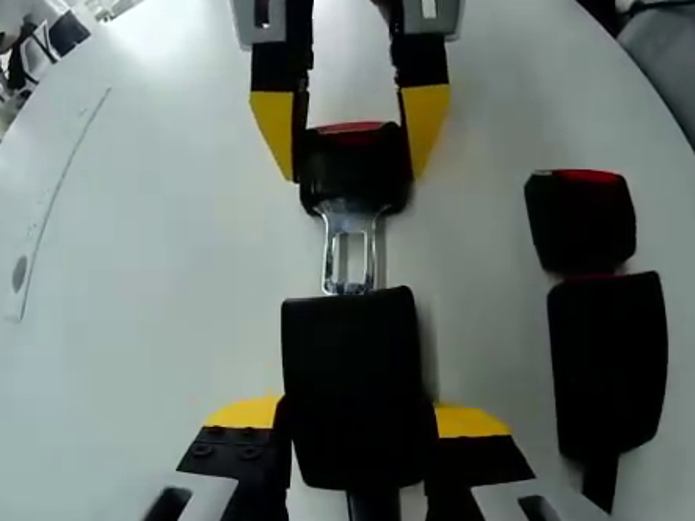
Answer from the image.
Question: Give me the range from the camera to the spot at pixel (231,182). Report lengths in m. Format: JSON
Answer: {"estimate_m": 0.177}

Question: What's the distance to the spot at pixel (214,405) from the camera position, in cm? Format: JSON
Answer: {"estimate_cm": 13.4}

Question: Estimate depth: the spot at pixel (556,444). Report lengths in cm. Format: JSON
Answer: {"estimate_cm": 10.2}

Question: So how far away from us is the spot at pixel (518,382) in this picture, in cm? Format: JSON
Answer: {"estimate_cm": 11.6}

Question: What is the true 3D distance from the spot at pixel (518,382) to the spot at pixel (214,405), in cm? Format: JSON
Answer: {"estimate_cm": 13.2}

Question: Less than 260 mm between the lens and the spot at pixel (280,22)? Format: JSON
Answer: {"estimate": true}

